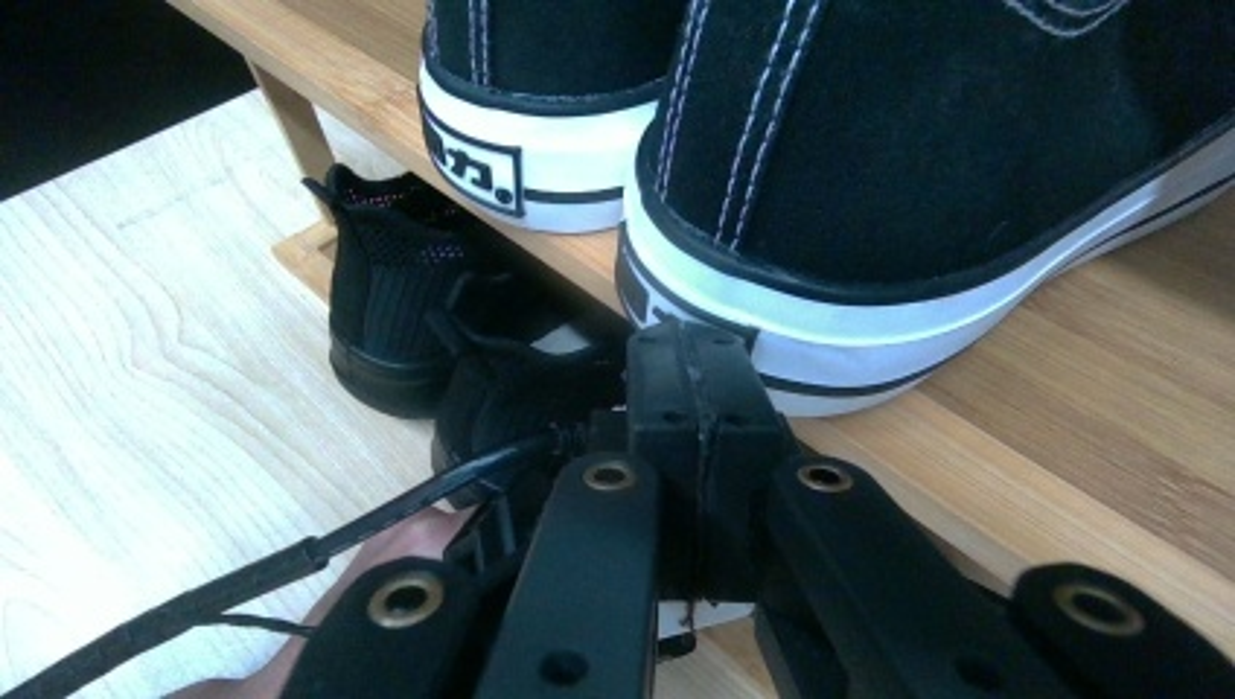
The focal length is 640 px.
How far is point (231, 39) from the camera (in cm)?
21.0
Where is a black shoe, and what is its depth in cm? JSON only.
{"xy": [415, 243], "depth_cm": 25.9}
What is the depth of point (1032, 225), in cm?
10.2
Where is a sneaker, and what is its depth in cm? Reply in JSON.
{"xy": [907, 152], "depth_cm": 9.2}
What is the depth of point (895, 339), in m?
0.111
